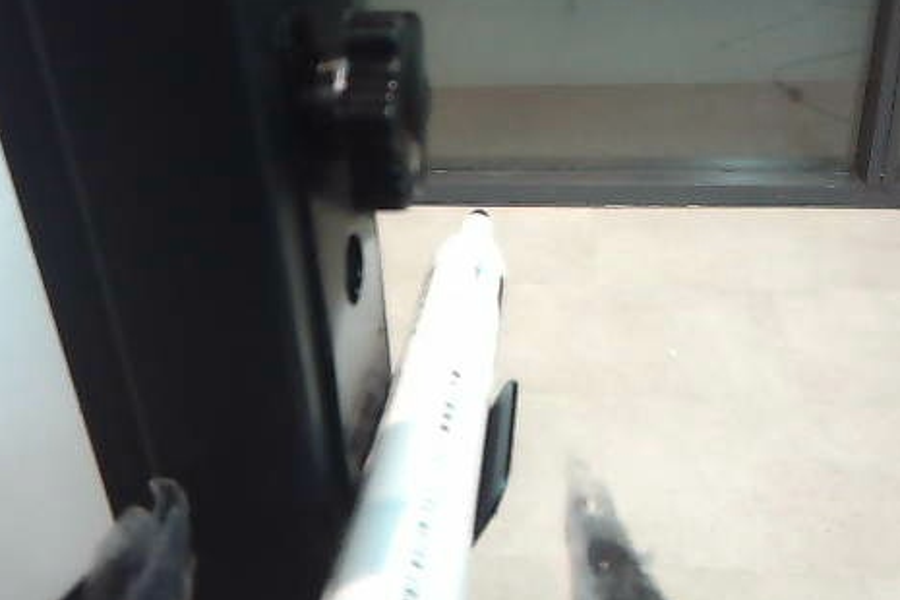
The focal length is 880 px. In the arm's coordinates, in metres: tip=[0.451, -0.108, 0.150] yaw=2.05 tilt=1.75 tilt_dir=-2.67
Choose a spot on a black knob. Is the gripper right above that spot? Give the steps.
Black knob: pixel (359, 88)
Going straight down, the gripper lands at: (377, 537)
Offset right in the image ≈ 0.001 m
Offset up in the image ≈ 0.010 m
Image right, in the arm's axes = (cos(yaw), sin(yaw)) = (cos(2.05), sin(2.05)) = (-0.461, 0.887)
Image up, in the arm's axes = (-sin(yaw), cos(yaw)) = (-0.887, -0.461)
Move = offset right × image right + offset up × image up = 0.001 × (-0.461, 0.887) + 0.010 × (-0.887, -0.461) = (-0.009, -0.004) m
Goal = tip + move = (0.451, -0.108) + (-0.009, -0.004) = (0.442, -0.112) m
Length of the move = √((-0.009)² + (-0.004)²) = 0.010 m
Lined up (within 0.02 m)? 0.010 < 0.02, so yes
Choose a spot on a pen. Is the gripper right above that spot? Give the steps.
Pen: pixel (432, 426)
Going straight down, the gripper lands at: (377, 537)
Offset right in the image ≈ 0.005 m
Offset up in the image ≈ 0.019 m
Image right, in the arm's axes = (cos(yaw), sin(yaw)) = (cos(2.05), sin(2.05)) = (-0.461, 0.887)
Image up, in the arm's axes = (-sin(yaw), cos(yaw)) = (-0.887, -0.461)
Move = offset right × image right + offset up × image up = 0.005 × (-0.461, 0.887) + 0.019 × (-0.887, -0.461) = (-0.019, -0.004) m
Goal = tip + move = (0.451, -0.108) + (-0.019, -0.004) = (0.432, -0.112) m
Length of the move = √((-0.019)² + (-0.004)²) = 0.019 m
Lined up (within 0.02 m)? 0.019 < 0.02, so yes
